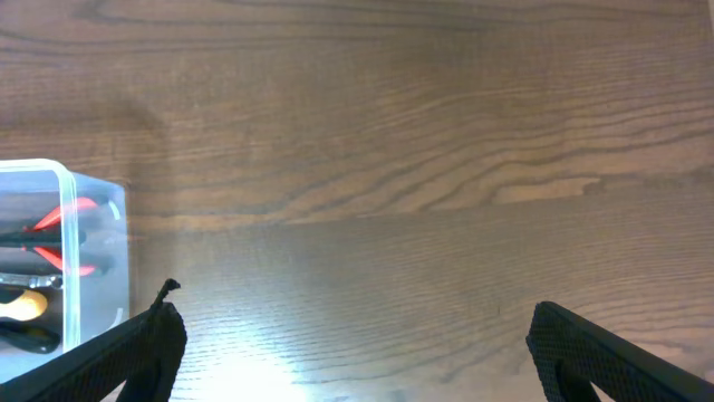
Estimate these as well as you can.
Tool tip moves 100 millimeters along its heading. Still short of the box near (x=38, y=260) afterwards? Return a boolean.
True
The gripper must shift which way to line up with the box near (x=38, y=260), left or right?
Left.
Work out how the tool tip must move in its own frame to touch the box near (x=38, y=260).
323 millimeters left / 138 millimeters down / 233 millimeters forward.
